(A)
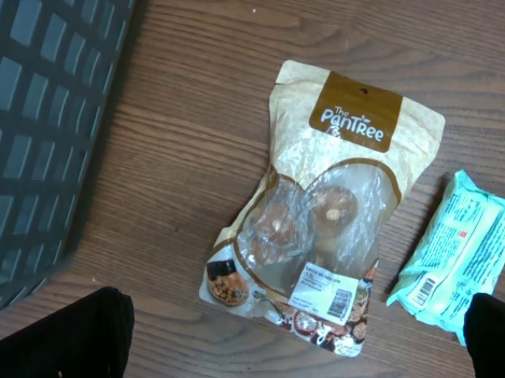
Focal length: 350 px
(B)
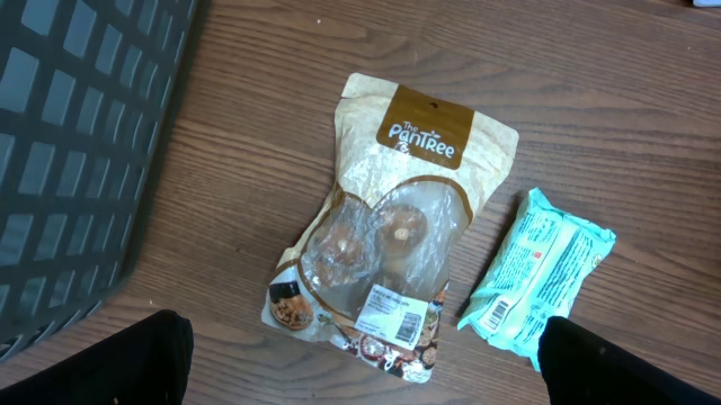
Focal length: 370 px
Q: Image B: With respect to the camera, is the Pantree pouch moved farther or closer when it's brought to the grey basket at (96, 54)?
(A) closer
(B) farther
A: A
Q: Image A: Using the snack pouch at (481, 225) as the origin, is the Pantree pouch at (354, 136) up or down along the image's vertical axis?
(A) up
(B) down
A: A
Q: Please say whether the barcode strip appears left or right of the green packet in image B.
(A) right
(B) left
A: B
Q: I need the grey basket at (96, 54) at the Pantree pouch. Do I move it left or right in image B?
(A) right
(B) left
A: A
